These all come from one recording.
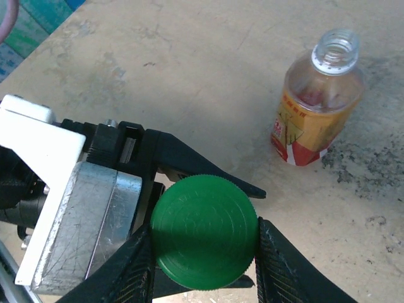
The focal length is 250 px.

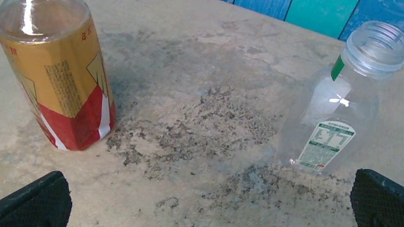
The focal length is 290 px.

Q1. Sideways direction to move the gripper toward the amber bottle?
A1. left

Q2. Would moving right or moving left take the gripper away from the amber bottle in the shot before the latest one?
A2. left

